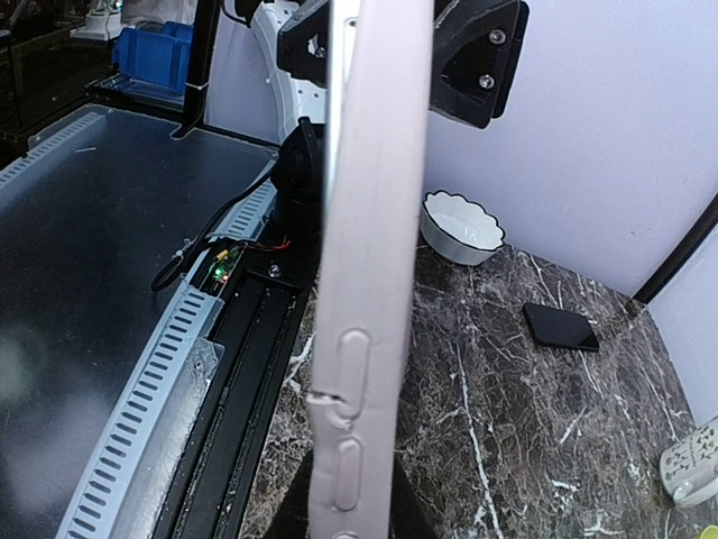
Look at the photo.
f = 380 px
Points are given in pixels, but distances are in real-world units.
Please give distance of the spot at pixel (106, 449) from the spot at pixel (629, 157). around 0.83 m
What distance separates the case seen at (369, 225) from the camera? around 0.05 m
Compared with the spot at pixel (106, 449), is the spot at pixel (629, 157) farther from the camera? yes
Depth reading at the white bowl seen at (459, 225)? around 0.60 m
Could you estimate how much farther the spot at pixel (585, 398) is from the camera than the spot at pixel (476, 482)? around 0.11 m
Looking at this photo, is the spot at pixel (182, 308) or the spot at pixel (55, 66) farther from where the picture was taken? the spot at pixel (55, 66)
